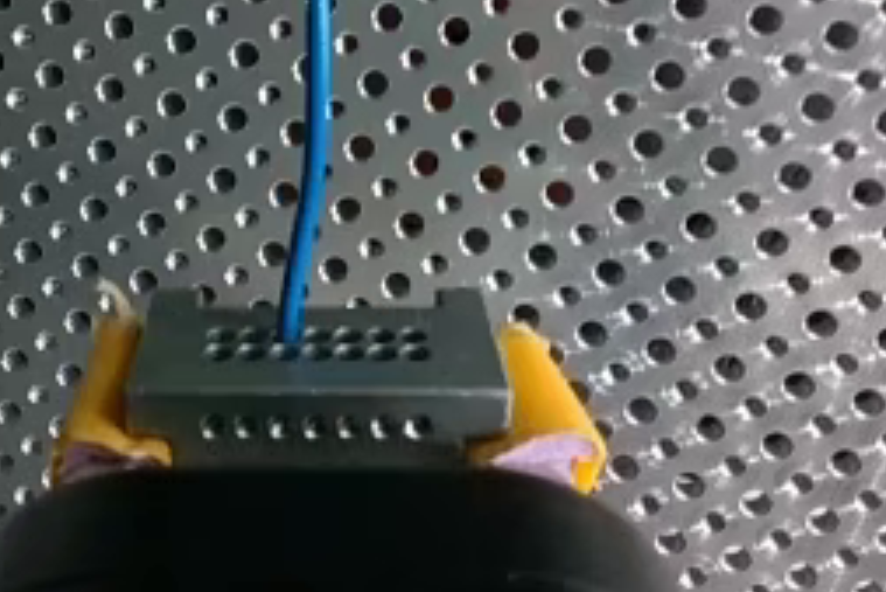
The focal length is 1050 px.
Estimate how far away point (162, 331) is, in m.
0.122
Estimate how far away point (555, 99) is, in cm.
30.4
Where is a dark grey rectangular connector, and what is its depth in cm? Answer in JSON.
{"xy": [376, 394], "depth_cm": 11.1}
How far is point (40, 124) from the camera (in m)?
0.336
